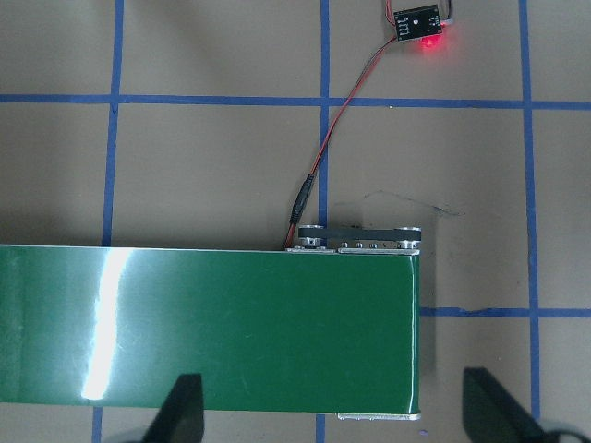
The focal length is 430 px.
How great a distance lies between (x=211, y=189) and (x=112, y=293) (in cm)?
15.1

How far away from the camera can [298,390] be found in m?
0.404

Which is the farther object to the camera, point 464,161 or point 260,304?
point 464,161

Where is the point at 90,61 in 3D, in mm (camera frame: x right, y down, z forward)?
(-241, -185, 493)

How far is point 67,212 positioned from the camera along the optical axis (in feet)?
1.574

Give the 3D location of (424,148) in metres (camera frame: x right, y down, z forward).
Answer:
(0.143, -0.083, 0.488)

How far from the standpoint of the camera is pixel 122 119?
489 millimetres

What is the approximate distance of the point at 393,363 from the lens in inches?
15.87

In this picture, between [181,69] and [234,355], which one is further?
[181,69]

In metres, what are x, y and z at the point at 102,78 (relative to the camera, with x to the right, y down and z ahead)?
(-0.227, -0.164, 0.492)

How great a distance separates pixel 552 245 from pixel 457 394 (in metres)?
0.198

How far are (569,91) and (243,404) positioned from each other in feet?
1.634

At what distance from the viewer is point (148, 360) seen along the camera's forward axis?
40.9 cm

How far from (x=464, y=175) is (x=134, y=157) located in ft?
1.235

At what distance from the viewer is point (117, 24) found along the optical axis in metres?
0.497

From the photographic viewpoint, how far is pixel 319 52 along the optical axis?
49.6 centimetres

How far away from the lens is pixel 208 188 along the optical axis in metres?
0.483

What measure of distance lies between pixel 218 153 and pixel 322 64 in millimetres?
159

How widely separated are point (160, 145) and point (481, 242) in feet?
1.246

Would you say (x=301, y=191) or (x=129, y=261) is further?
(x=301, y=191)

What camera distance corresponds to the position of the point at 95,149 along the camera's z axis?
0.486m
